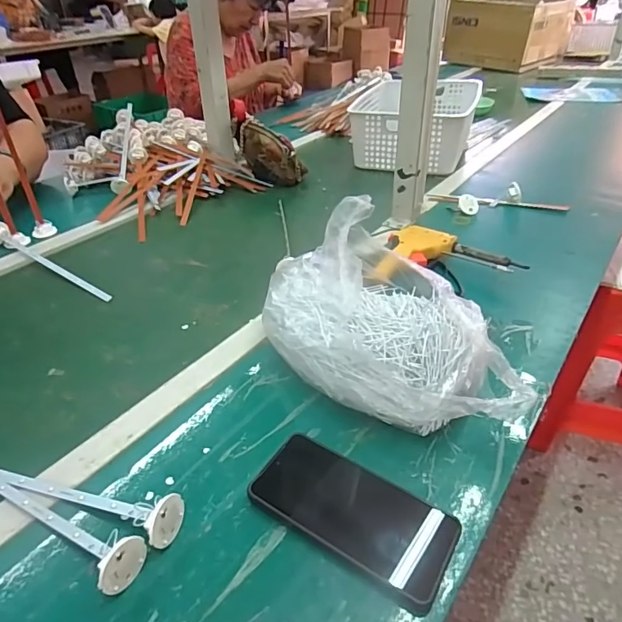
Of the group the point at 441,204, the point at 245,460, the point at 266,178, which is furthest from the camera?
the point at 266,178

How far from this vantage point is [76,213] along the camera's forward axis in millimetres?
984

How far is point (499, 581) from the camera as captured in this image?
41.99 inches

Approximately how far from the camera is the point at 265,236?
83.6 centimetres

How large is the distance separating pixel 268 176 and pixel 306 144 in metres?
0.335

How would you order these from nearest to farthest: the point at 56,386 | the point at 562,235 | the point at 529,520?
the point at 56,386 → the point at 562,235 → the point at 529,520

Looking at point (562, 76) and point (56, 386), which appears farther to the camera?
point (562, 76)

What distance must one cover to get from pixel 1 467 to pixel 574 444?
1432 mm

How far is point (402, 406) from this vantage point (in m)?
0.425

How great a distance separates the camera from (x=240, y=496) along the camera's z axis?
0.408 meters

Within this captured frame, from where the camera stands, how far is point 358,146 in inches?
42.33

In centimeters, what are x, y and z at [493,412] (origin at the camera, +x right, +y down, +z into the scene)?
(16.0, 8.9, 41.5)

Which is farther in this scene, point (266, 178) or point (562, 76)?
point (562, 76)

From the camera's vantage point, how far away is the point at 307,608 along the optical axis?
1.108 feet

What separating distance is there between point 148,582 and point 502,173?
1029mm

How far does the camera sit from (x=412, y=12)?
663 mm

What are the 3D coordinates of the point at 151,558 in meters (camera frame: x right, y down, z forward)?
(-0.123, 0.190, 0.364)

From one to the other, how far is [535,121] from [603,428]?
36.13 inches

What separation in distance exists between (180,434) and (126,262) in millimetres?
395

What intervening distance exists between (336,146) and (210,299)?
0.750 metres

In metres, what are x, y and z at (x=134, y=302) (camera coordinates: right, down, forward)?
(-0.249, -0.012, 0.669)

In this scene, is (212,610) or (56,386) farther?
(56,386)

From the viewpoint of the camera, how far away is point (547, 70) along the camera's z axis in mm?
1957
